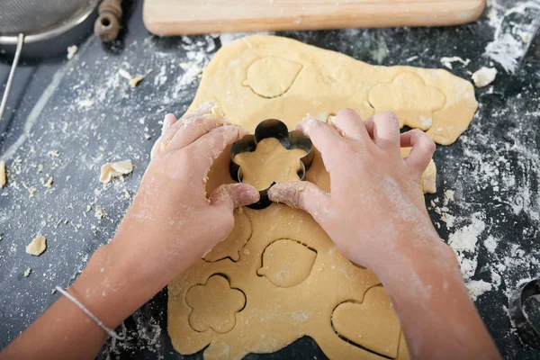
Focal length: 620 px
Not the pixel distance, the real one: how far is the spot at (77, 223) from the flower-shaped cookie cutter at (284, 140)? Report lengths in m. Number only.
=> 0.17
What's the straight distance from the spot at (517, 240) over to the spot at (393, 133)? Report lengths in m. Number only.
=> 0.13
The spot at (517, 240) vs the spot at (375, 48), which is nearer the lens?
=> spot at (517, 240)
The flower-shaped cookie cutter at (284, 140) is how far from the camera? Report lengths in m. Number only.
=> 0.49
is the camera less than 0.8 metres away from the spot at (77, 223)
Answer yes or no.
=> yes
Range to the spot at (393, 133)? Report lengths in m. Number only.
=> 0.44
